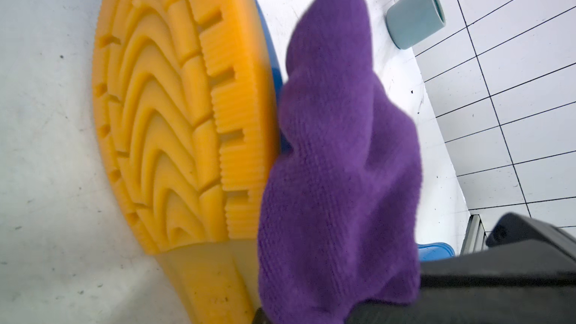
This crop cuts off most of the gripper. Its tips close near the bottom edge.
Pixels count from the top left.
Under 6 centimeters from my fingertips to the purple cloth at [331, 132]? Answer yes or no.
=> No.
